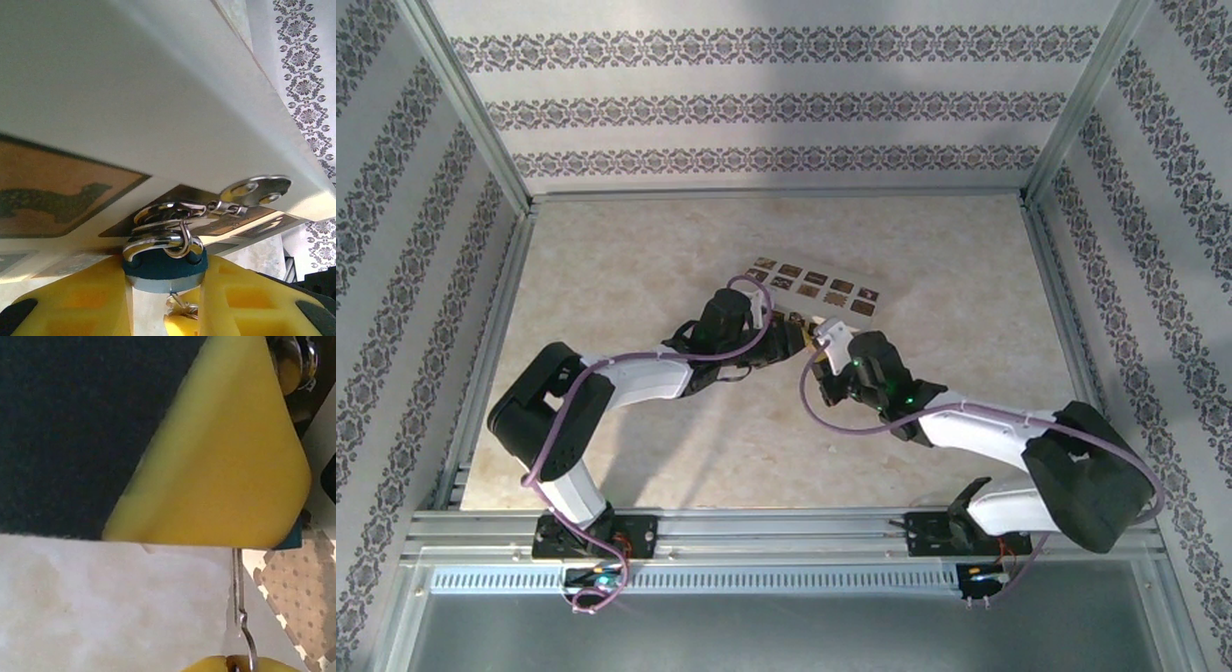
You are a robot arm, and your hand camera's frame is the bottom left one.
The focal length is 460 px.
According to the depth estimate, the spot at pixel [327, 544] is 89 millimetres from the camera.
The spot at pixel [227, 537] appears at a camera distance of 67 millimetres.
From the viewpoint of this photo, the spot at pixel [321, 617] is 94 millimetres away.
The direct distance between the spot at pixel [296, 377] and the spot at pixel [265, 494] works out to 32 millimetres.
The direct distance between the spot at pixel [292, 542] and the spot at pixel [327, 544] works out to 11 millimetres.
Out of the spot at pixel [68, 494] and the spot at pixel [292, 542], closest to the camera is the spot at pixel [68, 494].
